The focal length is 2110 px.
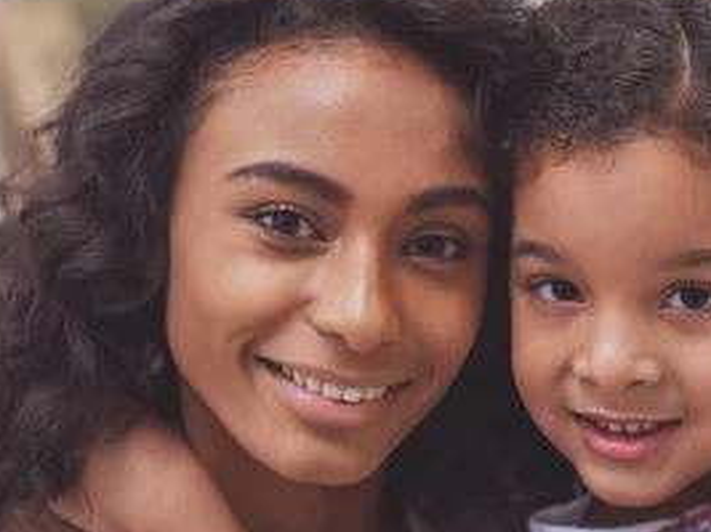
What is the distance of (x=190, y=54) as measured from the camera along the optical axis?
123cm

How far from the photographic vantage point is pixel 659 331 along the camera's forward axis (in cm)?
116

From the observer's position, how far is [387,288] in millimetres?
1178

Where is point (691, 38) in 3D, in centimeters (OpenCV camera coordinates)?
(19, -13, 118)

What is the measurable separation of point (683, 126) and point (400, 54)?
0.16 metres

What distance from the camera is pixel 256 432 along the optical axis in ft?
3.93

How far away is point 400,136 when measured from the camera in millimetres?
1171

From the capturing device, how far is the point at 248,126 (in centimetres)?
118

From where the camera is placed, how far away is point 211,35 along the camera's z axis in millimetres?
1227

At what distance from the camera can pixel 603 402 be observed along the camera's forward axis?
3.84ft

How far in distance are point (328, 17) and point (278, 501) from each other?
0.32 meters

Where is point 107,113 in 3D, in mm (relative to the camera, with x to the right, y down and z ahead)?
(-144, -89, 1234)

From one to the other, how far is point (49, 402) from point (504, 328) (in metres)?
0.28

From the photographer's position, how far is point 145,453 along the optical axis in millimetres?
1250

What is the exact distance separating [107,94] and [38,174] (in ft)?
0.36

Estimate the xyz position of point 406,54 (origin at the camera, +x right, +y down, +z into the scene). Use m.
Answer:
(0.03, -0.12, 1.20)

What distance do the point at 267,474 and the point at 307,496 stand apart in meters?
0.03
